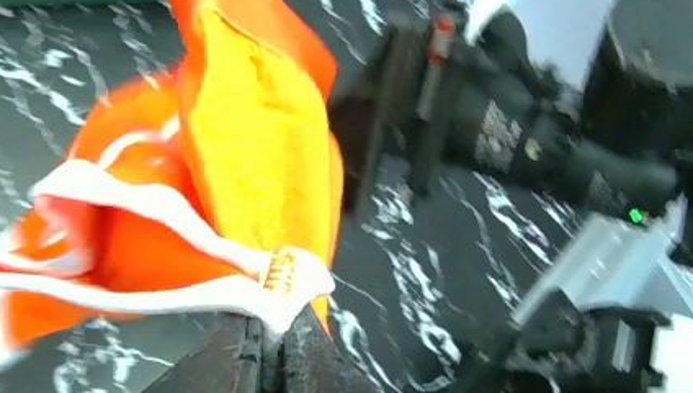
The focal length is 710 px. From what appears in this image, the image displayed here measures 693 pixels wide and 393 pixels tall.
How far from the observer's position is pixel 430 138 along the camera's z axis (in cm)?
34.6

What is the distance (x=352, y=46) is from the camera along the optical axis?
659 mm

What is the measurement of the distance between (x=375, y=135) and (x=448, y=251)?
1.125 feet

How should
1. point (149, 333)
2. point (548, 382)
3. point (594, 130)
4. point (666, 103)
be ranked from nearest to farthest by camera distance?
point (666, 103) → point (594, 130) → point (149, 333) → point (548, 382)

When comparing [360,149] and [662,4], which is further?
[360,149]

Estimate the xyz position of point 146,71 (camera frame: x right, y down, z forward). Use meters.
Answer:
(-0.155, -0.097, 0.538)

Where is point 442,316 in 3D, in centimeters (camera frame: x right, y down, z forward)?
(8.3, 10.6, 63.0)

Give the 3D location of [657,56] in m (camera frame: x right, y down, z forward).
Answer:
(0.115, -0.052, 0.274)

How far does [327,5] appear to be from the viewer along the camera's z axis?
65.6cm

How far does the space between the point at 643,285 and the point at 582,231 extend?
0.326 ft

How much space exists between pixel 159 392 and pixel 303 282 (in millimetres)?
59

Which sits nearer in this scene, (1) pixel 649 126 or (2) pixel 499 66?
(1) pixel 649 126

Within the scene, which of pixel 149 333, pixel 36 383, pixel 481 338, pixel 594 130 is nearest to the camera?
pixel 594 130

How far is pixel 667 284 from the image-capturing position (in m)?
0.807

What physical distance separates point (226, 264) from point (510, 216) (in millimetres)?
583

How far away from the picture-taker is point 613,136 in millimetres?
315

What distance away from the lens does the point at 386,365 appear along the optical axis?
0.584m

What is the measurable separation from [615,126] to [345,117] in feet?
0.390

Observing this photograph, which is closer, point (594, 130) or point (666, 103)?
point (666, 103)

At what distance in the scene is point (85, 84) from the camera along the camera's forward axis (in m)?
0.508

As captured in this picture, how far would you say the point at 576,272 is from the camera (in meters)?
0.732

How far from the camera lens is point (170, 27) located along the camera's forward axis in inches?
22.09

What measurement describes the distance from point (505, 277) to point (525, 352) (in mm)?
99
